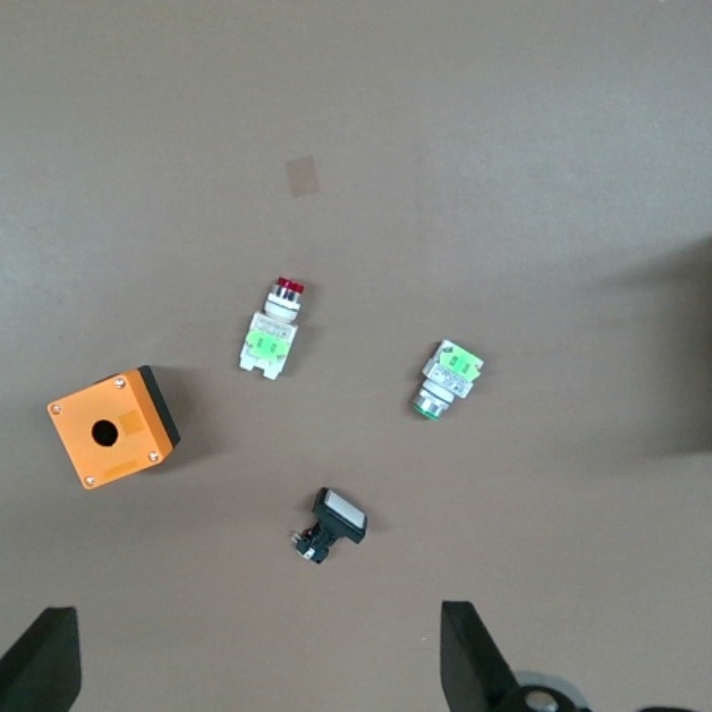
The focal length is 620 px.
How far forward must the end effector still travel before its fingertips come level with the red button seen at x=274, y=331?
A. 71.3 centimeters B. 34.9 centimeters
B
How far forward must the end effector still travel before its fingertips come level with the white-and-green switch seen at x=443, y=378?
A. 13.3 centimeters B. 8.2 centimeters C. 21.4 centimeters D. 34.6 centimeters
D
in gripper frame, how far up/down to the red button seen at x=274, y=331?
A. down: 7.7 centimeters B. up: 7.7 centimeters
B
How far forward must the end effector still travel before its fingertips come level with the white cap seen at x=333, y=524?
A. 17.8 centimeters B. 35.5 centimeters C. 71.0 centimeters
B
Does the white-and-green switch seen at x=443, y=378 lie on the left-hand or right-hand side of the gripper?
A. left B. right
B
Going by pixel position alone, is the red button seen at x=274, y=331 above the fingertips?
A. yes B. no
A
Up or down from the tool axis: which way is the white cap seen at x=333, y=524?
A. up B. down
B
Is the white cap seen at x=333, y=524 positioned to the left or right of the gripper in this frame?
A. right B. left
A
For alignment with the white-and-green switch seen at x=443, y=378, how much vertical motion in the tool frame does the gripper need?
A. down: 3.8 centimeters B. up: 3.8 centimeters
B
